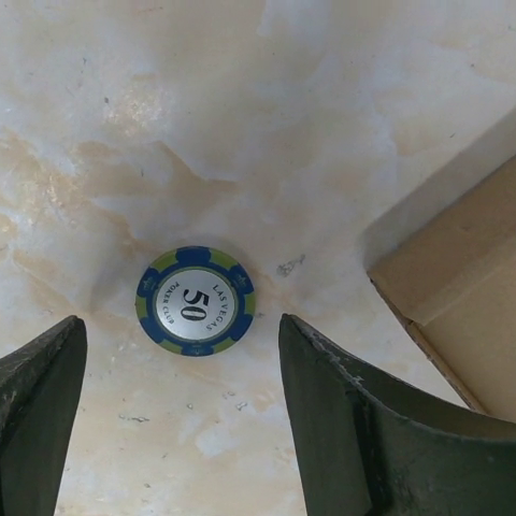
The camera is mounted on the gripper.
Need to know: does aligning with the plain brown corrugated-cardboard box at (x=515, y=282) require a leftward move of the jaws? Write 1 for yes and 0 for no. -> 0
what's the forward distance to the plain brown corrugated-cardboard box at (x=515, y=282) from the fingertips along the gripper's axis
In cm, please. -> Still 1.3 cm.
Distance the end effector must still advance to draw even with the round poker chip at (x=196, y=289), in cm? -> That'd be 1.2 cm.
